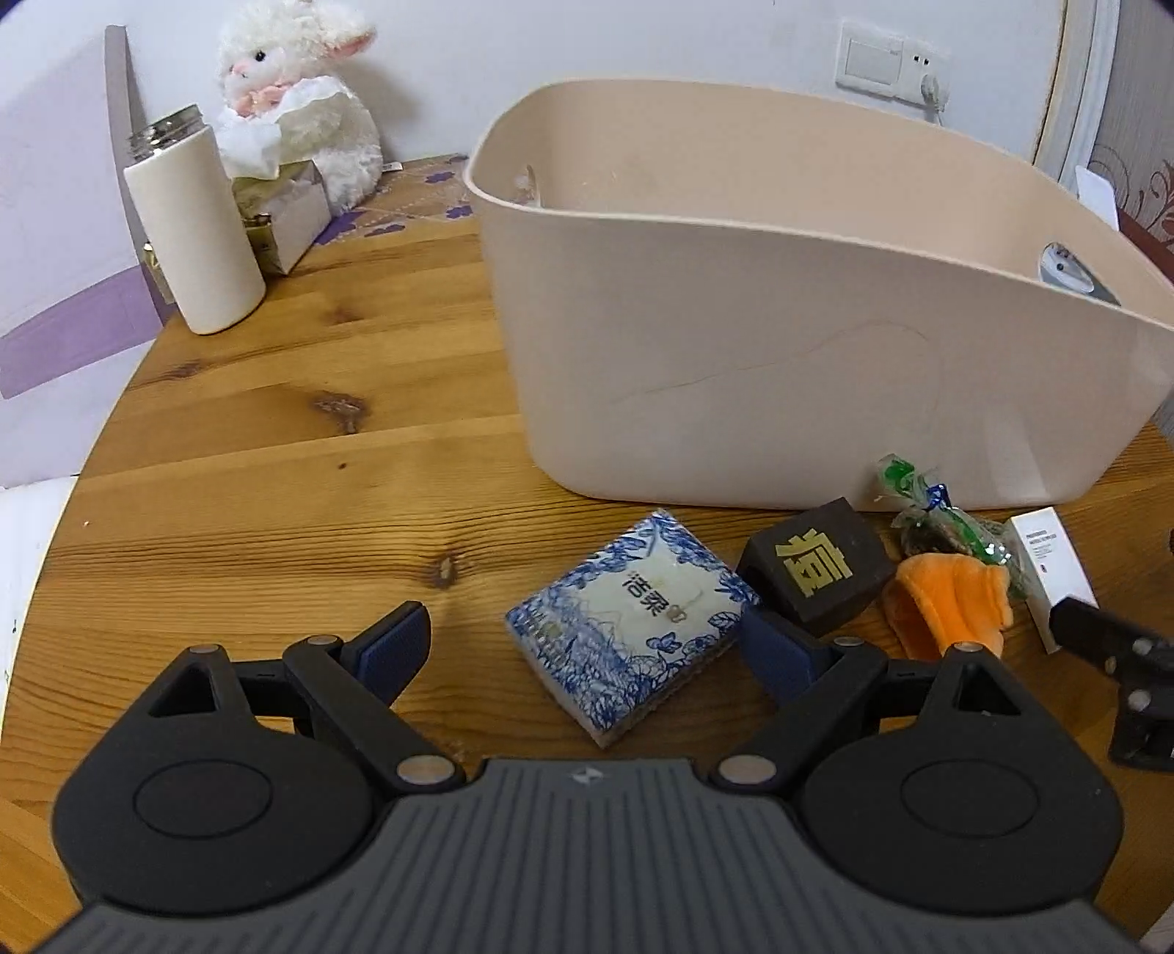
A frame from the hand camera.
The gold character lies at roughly 15.0 cm from the camera.
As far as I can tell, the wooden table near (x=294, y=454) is 22.8 cm from the camera.
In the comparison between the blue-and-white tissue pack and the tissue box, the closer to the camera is the blue-and-white tissue pack.
